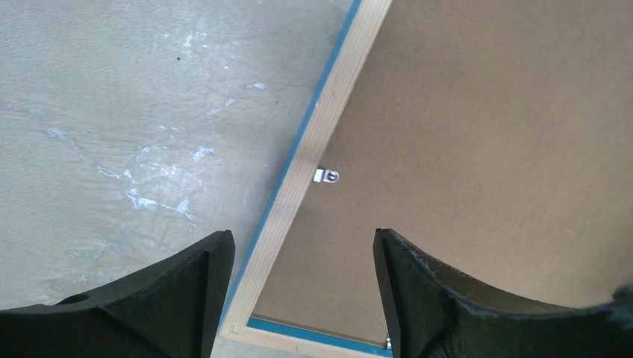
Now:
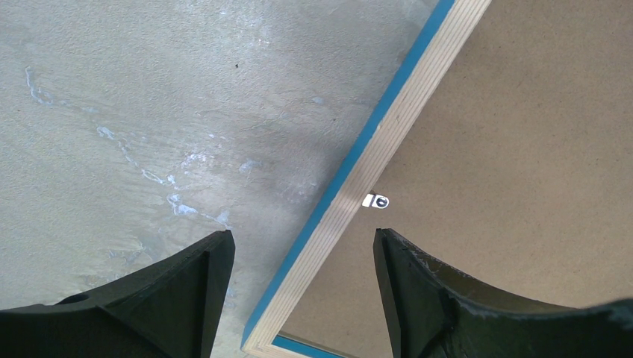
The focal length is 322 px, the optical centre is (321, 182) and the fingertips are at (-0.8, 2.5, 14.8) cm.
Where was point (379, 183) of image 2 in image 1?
[326, 158]
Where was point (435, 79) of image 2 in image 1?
[362, 55]
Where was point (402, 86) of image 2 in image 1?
[333, 65]
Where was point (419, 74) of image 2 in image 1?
[346, 52]
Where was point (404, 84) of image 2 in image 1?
[334, 63]
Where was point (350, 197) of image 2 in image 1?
[300, 174]
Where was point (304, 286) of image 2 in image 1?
[270, 265]
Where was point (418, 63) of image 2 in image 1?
[344, 42]
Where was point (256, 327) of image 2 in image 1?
[229, 311]
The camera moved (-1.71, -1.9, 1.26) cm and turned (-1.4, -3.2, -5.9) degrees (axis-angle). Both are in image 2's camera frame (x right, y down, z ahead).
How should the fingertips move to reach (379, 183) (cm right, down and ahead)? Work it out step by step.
Same point in image 1: (326, 158)
Lens distortion: small
With the camera's turn undone = (326, 158) rotated by (1.4, 3.2, 5.9) degrees = (347, 152)
Parallax in x = 347 - 379 = -32 px
Pixels from centre = 347 - 321 = 26 px
Depth = (focal length × move right - pixels from centre × move ahead) / parallax = (322 × (-1.71) - 26 × 1.26) / (-32) = (-550.62 - 32.76) / (-32) = -583.38 / (-32) = 18.2 cm
Right of the camera = (x - centre x) × depth / focal length = (379 - 321) × 18.2 / 322 = 3.3 cm
Down from the camera = (y - centre y) × depth / focal length = (183 - 182) × 18.2 / 322 = 0.1 cm
From the fingertips = (right, down, depth) - fingertips = (3.3, 0.1, 18.2) - (-0.8, 2.5, 14.8) = (4.1, -2.4, 3.4) cm
Between the fingers? no
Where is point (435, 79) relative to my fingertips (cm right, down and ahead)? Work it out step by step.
Same point in image 1: (362, 55)
Lens distortion: small
With the camera's turn undone = (362, 55) rotated by (1.4, 3.2, 5.9) degrees = (394, 50)
Parallax in x = 394 - 435 = -41 px
Pixels from centre = 394 - 321 = 73 px
Depth = (focal length × move right - pixels from centre × move ahead) / parallax = (322 × (-1.71) - 73 × 1.26) / (-41) = (-550.62 - 91.98) / (-41) = -642.6 / (-41) = 15.7 cm
Right of the camera = (x - centre x) × depth / focal length = (435 - 321) × 15.7 / 322 = 5.6 cm
Down from the camera = (y - centre y) × depth / focal length = (79 - 182) × 15.7 / 322 = -5.0 cm
From the fingertips = (right, down, depth) - fingertips = (5.6, -5.0, 15.7) - (-0.8, 2.5, 14.8) = (6.4, -7.5, 0.9) cm
Between the fingers? no
